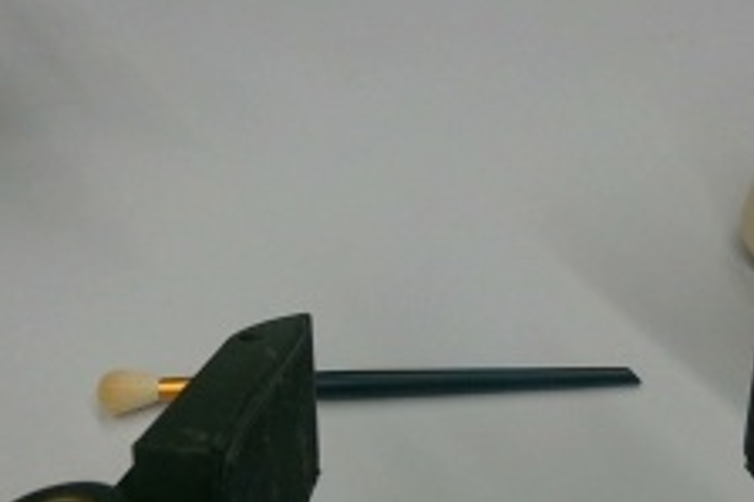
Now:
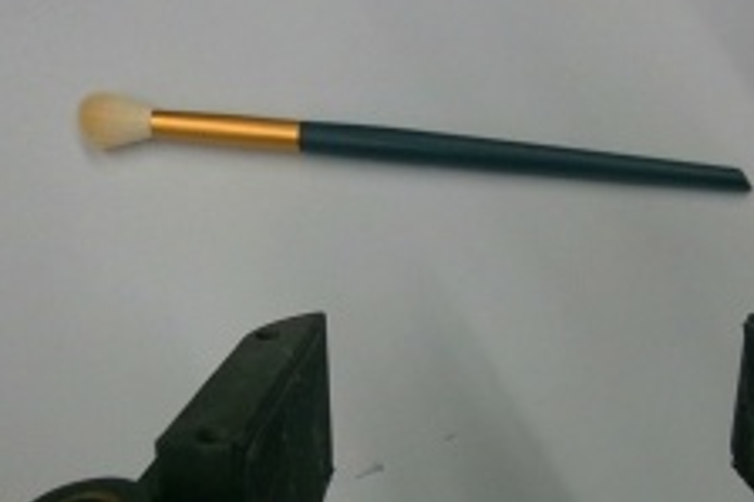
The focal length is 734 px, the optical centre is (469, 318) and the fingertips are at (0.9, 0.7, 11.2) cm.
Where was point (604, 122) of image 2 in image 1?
[518, 349]
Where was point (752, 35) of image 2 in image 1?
[615, 277]
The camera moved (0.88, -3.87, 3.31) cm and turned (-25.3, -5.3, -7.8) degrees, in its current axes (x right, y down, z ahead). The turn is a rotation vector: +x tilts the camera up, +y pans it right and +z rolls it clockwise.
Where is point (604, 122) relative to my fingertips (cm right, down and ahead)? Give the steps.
Same point in image 1: (518, 349)
Lens distortion: small
Without the rotation = (518, 349) rotated by (25.3, 5.3, 7.8) degrees = (613, 20)
Shift in y = 20 - 122 = -102 px
Pixels from centre = 20 - 318 = -298 px
Depth = (focal length × move down - pixels from centre × move ahead) / shift = (734 × (-3.87) - (-298) × 3.31) / (-102) = (-2840.58 - (-986.38)) / (-102) = -1854.2 / (-102) = 18.2 cm
Right of the camera = (x - centre x) × depth / focal length = (604 - 469) × 18.2 / 734 = 3.3 cm
Down from the camera = (y - centre y) × depth / focal length = (122 - 318) × 18.2 / 734 = -4.9 cm
From the fingertips = (right, down, depth) - fingertips = (3.3, -4.9, 18.2) - (0.9, 0.7, 11.2) = (2.4, -5.6, 7.0) cm
Between the fingers? no
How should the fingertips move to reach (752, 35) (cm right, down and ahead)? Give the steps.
Same point in image 1: (615, 277)
Lens distortion: small
Without the rotation = (615, 277) rotated by (25.3, 5.3, 7.8) degrees = (742, -55)
Shift in y = -55 - 35 = -90 px
Pixels from centre = -55 - 318 = -373 px
Depth = (focal length × move down - pixels from centre × move ahead) / shift = (734 × (-3.87) - (-373) × 3.31) / (-90) = (-2840.58 - (-1234.63)) / (-90) = -1605.95 / (-90) = 17.8 cm
Right of the camera = (x - centre x) × depth / focal length = (752 - 469) × 17.8 / 734 = 6.9 cm
Down from the camera = (y - centre y) × depth / focal length = (35 - 318) × 17.8 / 734 = -6.9 cm
From the fingertips = (right, down, depth) - fingertips = (6.9, -6.9, 17.8) - (0.9, 0.7, 11.2) = (6.0, -7.6, 6.6) cm
Between the fingers? no
